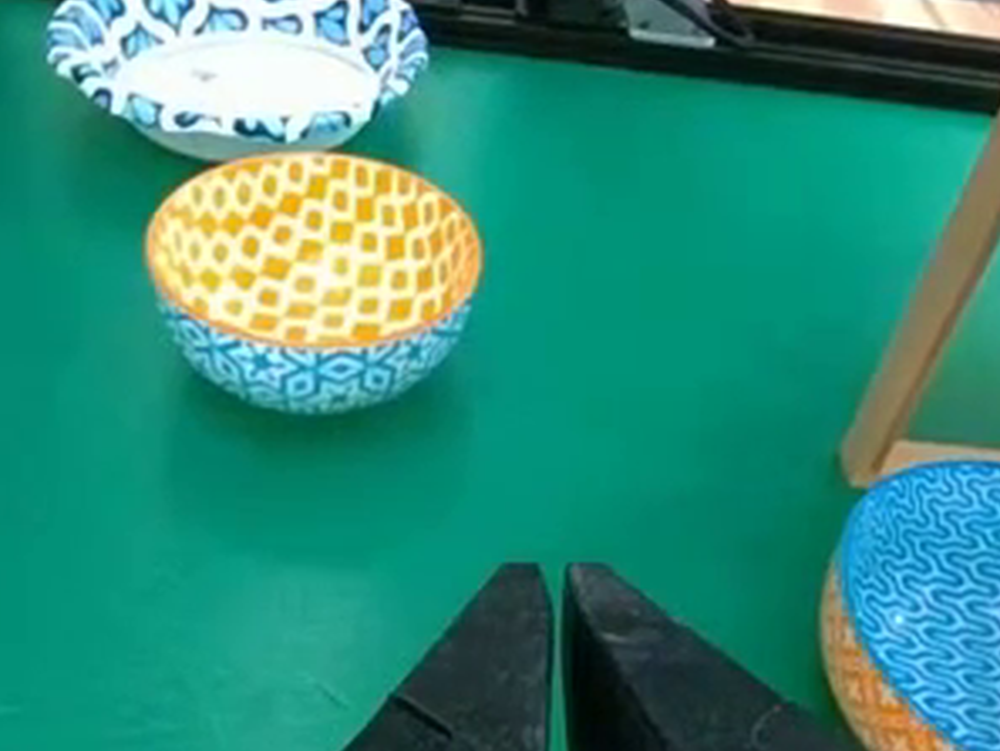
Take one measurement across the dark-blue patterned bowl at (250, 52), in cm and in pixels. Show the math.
Real span: about 18.0 cm
Opposite edges: (48, 57), (425, 57)
Apparent span = 425 - 48 = 377 px
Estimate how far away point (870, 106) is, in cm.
66.4
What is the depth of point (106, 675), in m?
0.325
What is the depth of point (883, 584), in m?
0.347
